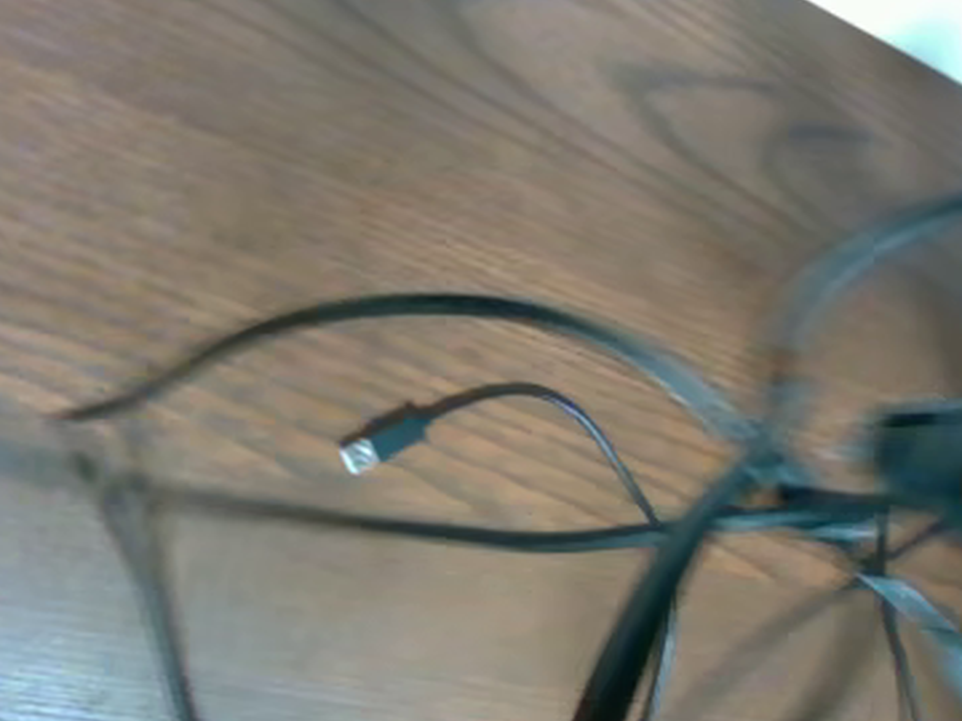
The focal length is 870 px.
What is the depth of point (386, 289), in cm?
41.5
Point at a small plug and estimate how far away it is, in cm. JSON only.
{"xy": [391, 431], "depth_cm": 40.9}
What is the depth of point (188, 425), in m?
0.38
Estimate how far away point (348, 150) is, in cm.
41.0
